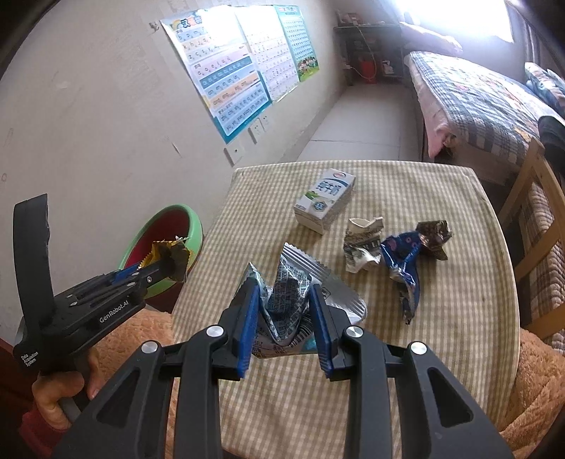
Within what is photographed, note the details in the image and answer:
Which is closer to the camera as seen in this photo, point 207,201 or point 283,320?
point 283,320

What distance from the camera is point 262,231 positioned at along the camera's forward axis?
14.70 inches

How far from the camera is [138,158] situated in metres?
0.49

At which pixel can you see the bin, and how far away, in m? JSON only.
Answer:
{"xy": [166, 225], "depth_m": 0.499}

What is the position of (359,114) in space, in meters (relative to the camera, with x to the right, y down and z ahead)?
(0.589, -0.953, 1.401)

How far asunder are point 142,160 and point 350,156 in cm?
103.4

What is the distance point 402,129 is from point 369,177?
1186mm

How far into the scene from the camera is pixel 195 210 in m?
0.73

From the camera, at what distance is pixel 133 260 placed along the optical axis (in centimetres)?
45.6

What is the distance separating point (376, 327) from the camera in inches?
9.09

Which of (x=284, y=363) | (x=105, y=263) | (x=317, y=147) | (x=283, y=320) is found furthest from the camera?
(x=317, y=147)

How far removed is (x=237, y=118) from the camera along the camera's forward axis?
78.4 centimetres

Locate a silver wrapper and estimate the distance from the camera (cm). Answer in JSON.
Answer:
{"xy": [290, 300], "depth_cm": 11.5}

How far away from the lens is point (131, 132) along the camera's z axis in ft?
1.46

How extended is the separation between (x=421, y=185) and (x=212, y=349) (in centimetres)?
40.4

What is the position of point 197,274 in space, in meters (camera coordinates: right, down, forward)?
(-0.150, 0.064, 0.359)

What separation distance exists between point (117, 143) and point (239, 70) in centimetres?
59.6

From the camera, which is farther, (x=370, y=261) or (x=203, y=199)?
(x=203, y=199)

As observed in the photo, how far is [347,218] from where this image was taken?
1.115ft
